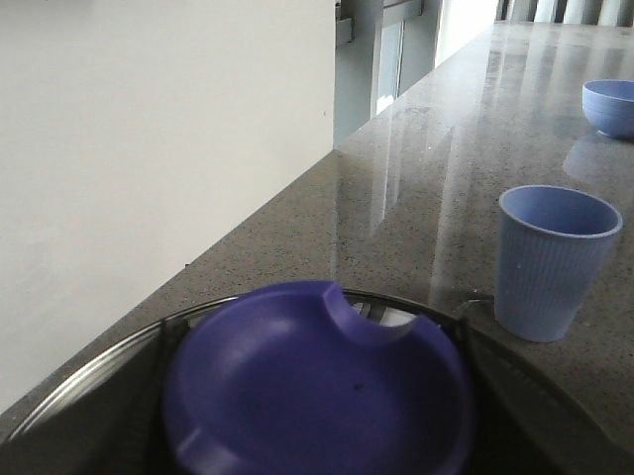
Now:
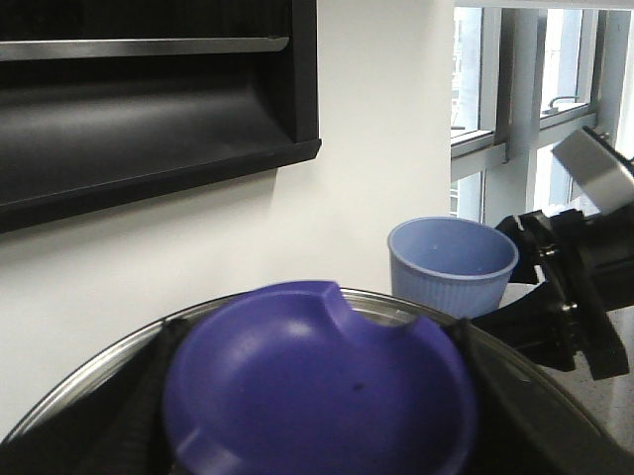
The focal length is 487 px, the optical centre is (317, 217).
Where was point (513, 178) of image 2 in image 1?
[358, 60]
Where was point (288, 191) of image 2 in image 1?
out of view
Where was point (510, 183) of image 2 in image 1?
[356, 66]
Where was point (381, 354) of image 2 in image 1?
moved
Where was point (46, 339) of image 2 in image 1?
out of view
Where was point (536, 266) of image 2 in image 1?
out of view
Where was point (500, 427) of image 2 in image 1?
on the gripper
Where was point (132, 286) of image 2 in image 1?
out of view
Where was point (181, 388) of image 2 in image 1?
on the gripper
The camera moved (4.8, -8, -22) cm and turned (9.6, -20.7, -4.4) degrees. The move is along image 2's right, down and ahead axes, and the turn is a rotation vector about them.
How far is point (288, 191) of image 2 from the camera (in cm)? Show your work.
Match in image 1: out of view, so can't triangulate
Estimated depth ≈ 61.6 cm
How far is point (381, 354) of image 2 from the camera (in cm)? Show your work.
Match in image 1: it moved, so can't triangulate
Estimated depth ≈ 9.0 cm
